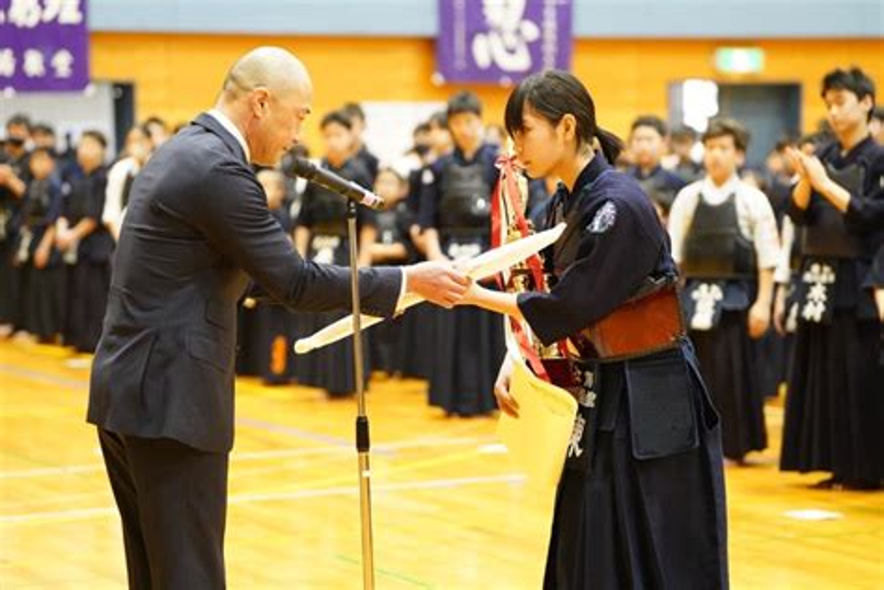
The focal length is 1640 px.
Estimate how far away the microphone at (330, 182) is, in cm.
438.3
